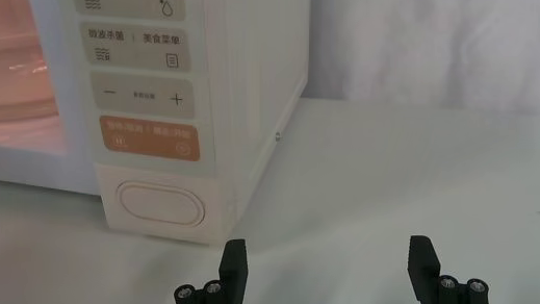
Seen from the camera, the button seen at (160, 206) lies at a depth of 25 cm.
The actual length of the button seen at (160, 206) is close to 6 cm.
